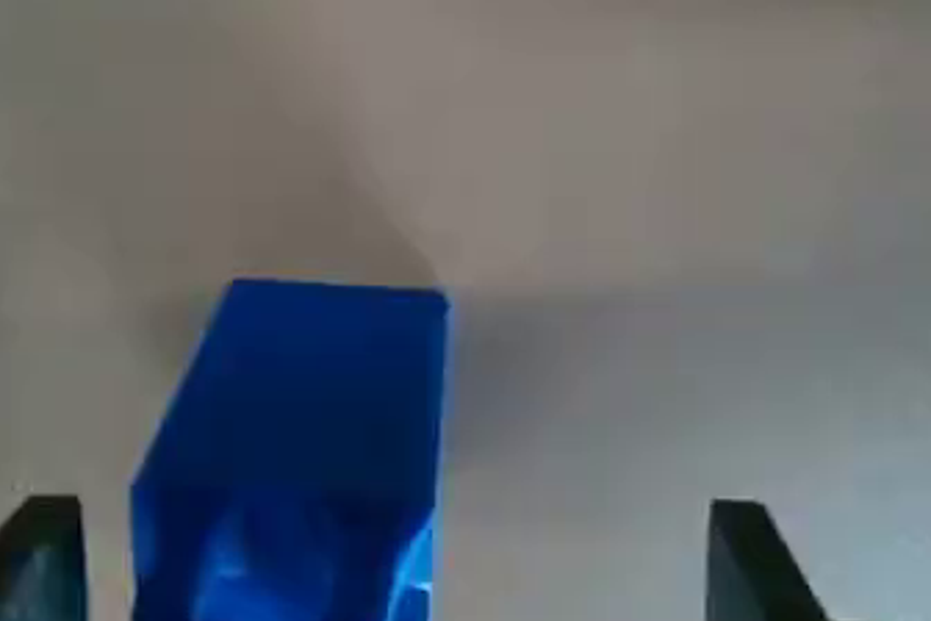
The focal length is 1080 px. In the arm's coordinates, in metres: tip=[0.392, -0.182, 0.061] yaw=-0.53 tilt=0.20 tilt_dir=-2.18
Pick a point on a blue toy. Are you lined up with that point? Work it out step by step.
Blue toy: pixel (289, 539)
Where the gripper would land: (402, 516)
Offset right in the picture ≈ -0.016 m
Offset up in the picture ≈ 0.000 m
Picture right, in the arm's axes = (cos(yaw), sin(yaw)) = (cos(-0.53), sin(-0.53)) = (0.863, -0.506)
Picture up, in the arm's axes = (-sin(yaw), cos(yaw)) = (0.506, 0.863)
Move = offset right * picture right + offset up * picture up = -0.016 * (0.863, -0.506) + 0.000 * (0.506, 0.863) = (-0.014, 0.008) m
Target = tip + move = (0.392, -0.182) + (-0.014, 0.008) = (0.378, -0.174) m
Distance to move = sqrt((-0.014)^2 + 0.008^2) = 0.016 m
Lined up (within 0.02 m)? 0.016 < 0.02, so yes
